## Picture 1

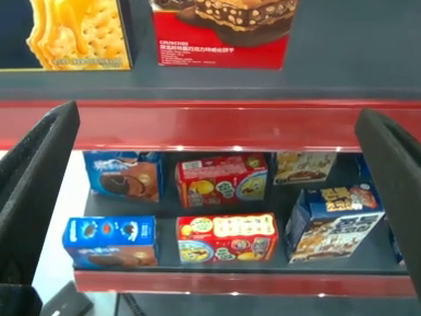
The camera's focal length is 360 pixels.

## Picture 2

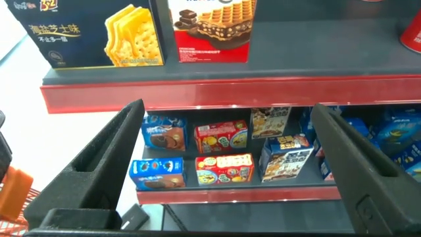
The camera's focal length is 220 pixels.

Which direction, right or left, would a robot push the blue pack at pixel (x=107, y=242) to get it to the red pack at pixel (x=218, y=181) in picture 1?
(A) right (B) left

A

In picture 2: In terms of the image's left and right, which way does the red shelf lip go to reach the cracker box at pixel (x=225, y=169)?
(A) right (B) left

B

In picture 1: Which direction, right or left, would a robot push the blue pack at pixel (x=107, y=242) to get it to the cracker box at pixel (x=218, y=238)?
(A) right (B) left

A

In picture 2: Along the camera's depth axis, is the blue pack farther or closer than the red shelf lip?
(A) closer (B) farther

B

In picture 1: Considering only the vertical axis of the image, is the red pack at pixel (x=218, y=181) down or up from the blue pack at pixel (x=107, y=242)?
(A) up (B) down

A

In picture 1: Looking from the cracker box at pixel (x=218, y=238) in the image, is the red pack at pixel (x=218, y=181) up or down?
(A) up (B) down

A

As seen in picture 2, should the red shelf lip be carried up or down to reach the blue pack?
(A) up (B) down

B

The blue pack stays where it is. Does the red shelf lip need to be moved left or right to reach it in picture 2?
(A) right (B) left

B

